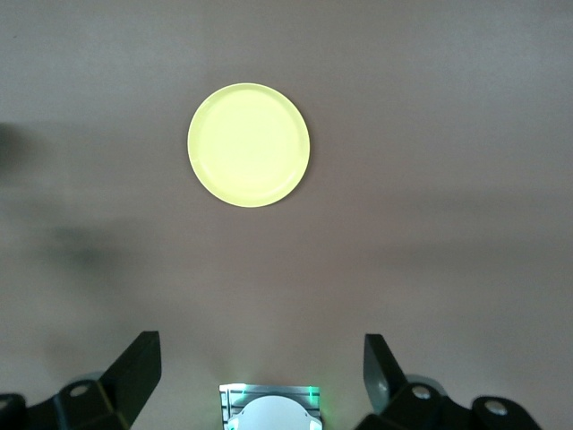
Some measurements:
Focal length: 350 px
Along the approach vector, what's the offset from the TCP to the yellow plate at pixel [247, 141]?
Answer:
0.388 meters
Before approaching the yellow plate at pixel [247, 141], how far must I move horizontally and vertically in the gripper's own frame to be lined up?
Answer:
0.049 meters to the left / 0.132 meters up
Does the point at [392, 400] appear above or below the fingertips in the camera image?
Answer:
below
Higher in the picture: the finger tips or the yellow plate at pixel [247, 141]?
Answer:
the yellow plate at pixel [247, 141]
